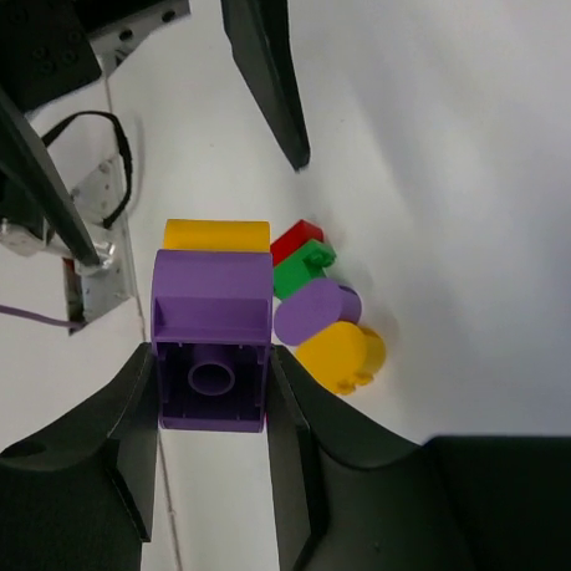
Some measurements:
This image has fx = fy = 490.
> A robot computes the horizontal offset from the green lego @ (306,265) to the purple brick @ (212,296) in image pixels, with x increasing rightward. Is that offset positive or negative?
negative
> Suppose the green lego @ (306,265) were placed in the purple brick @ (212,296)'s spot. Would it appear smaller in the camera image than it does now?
no
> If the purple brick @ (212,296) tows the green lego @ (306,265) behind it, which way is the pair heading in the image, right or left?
left
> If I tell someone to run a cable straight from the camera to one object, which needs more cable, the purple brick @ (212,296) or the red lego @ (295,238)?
the red lego
